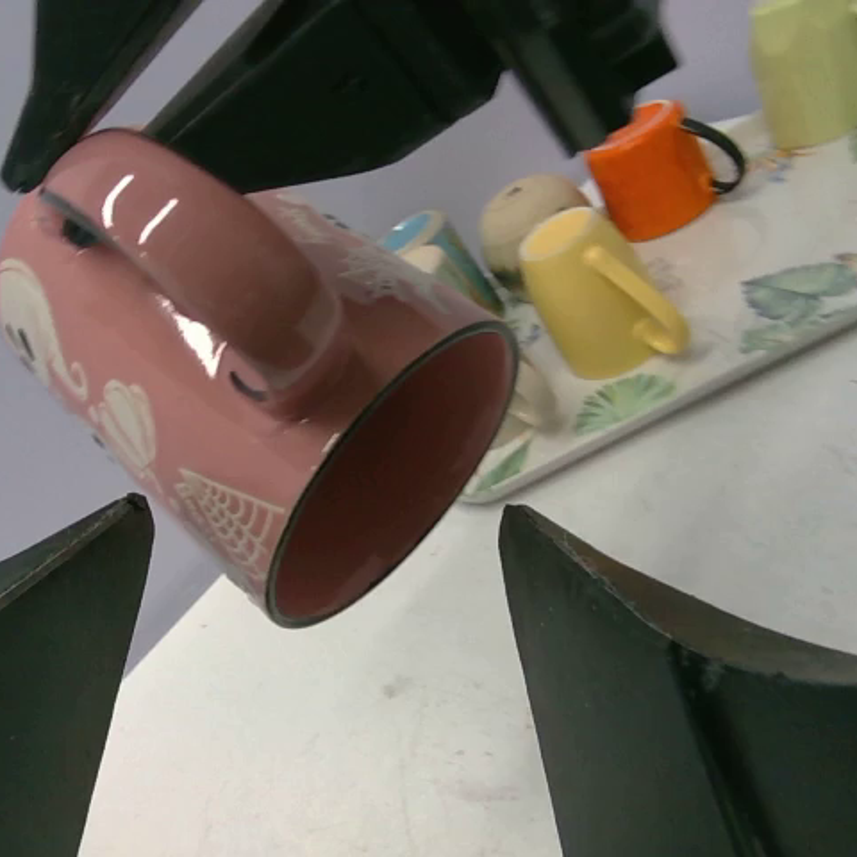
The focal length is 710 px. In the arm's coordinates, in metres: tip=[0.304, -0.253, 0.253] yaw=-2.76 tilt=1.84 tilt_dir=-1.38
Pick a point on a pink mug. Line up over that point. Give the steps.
Pink mug: pixel (282, 379)
Where the gripper would land: (320, 517)
Offset right in the picture: about 0.018 m, after correcting for the viewing angle (in raw pixels, the point is left of the landing spot)
Offset up in the picture: about -0.015 m, after correcting for the viewing angle (in raw pixels, the point is above the landing spot)
Picture right, in the arm's axes = (cos(yaw), sin(yaw)) = (cos(-2.76), sin(-2.76)) = (-0.928, -0.372)
Picture up, in the arm's axes = (-sin(yaw), cos(yaw)) = (0.372, -0.928)
Move = offset right * picture right + offset up * picture up = 0.018 * (-0.928, -0.372) + (-0.015) * (0.372, -0.928) = (-0.022, 0.007) m
Target = tip + move = (0.304, -0.253) + (-0.022, 0.007) = (0.282, -0.246) m
Distance to move = sqrt((-0.022)^2 + 0.007^2) = 0.023 m
Lined up to begin with (within 0.02 m)? 0.023 >= 0.02, so no
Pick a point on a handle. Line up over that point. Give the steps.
Handle: pixel (663, 331)
Where the gripper would land: (320, 517)
Offset right in the picture: about 0.125 m
Offset up in the picture: about 0.316 m
Picture right, in the arm's axes = (cos(yaw), sin(yaw)) = (cos(-2.76), sin(-2.76)) = (-0.928, -0.372)
Picture up, in the arm's axes = (-sin(yaw), cos(yaw)) = (0.372, -0.928)
Move = offset right * picture right + offset up * picture up = 0.125 * (-0.928, -0.372) + 0.316 * (0.372, -0.928) = (0.002, -0.340) m
Target = tip + move = (0.304, -0.253) + (0.002, -0.340) = (0.306, -0.593) m
Distance to move = sqrt(0.002^2 + (-0.340)^2) = 0.340 m
Lined up to begin with (within 0.02 m)? 0.340 >= 0.02, so no
